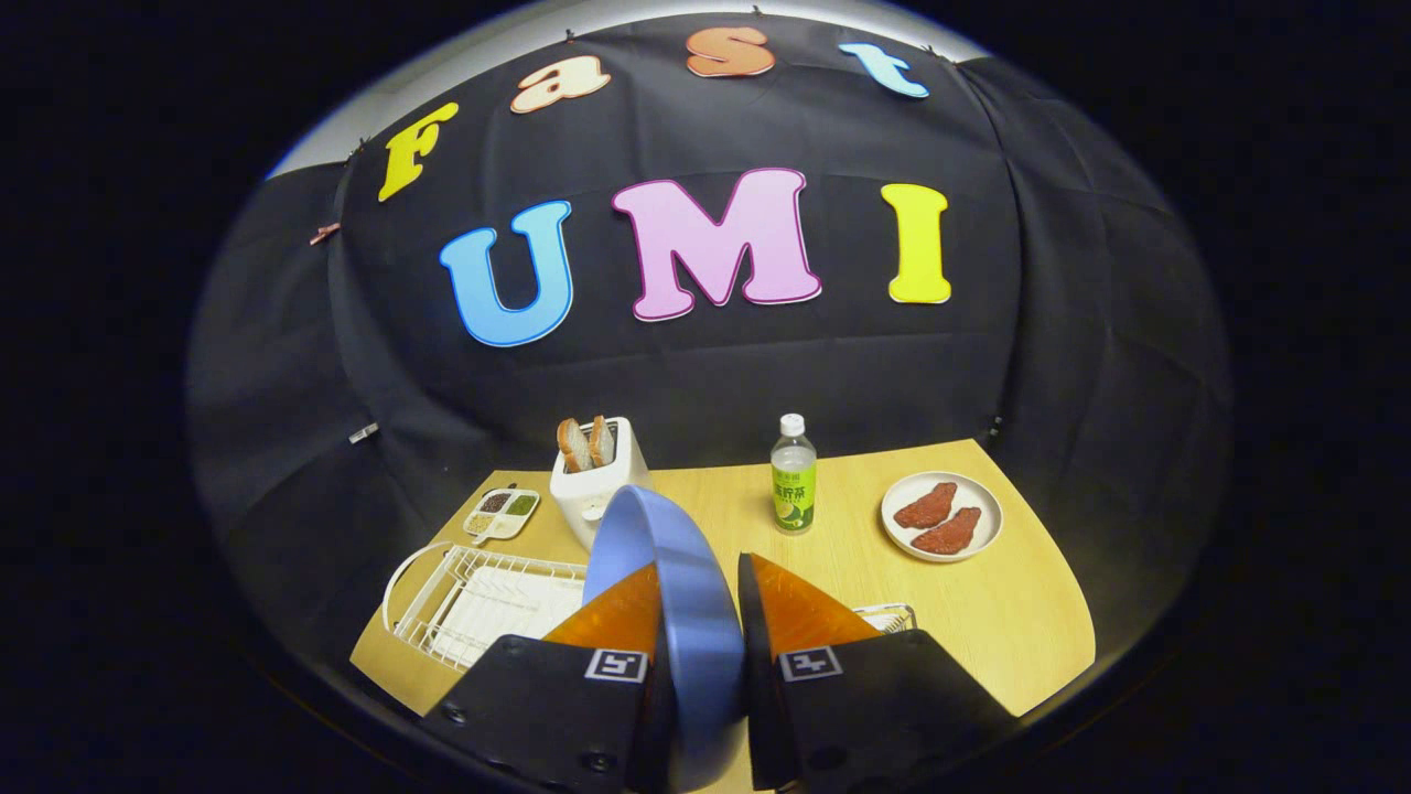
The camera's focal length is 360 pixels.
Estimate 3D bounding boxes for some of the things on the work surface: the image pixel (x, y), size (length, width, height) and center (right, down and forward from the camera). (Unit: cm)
green labeled plastic bottle: [793, 457], [5.7, 3.6, 21.3], [11.9, 13.7, 46.3] cm

